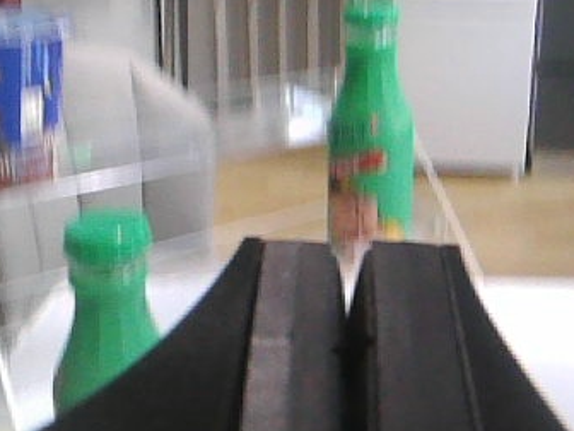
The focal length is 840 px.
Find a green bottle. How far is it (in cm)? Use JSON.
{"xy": [371, 130], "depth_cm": 60.5}
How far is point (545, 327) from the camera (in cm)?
91.7
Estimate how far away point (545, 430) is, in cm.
7.8
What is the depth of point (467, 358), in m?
0.087
